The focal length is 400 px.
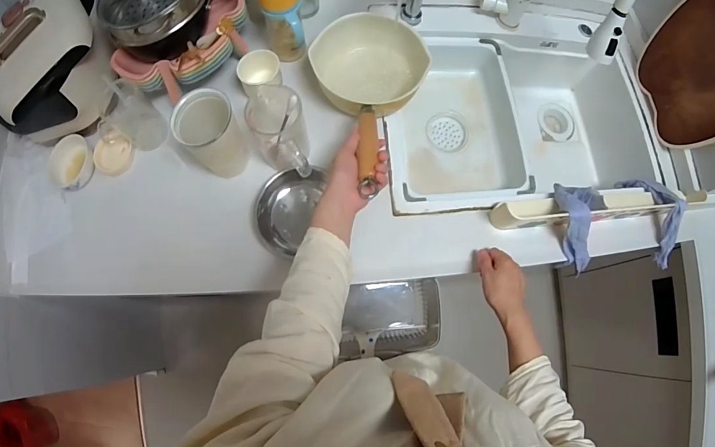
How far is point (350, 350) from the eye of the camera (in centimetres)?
68.7

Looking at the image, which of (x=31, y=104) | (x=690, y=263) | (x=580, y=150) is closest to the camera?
(x=31, y=104)

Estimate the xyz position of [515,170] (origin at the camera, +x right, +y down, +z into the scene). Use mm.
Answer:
(317, -107, 756)

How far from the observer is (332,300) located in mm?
441

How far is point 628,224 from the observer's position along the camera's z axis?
63.7 cm

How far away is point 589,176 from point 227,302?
128.2 centimetres

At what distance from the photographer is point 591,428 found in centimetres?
121.7

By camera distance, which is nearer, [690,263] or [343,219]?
[343,219]

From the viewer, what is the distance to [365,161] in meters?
0.523

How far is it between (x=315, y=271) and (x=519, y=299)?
0.936 ft

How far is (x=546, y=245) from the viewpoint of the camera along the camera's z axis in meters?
0.617

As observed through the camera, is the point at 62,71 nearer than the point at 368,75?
Yes

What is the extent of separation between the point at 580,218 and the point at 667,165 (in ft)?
1.157

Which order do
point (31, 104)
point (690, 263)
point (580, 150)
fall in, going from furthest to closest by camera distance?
point (580, 150) → point (690, 263) → point (31, 104)

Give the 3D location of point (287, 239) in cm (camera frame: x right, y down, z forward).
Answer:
(-10.7, 2.4, 60.5)

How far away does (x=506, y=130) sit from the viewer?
0.780 meters

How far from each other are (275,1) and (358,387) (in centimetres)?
52.9

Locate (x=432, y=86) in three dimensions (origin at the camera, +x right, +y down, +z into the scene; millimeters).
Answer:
(159, -290, 801)

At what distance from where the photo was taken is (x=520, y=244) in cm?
61.4

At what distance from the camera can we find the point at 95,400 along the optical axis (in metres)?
1.136

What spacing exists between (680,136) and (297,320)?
81.8 centimetres

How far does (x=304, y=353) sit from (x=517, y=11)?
2.399ft

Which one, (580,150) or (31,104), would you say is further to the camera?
(580,150)
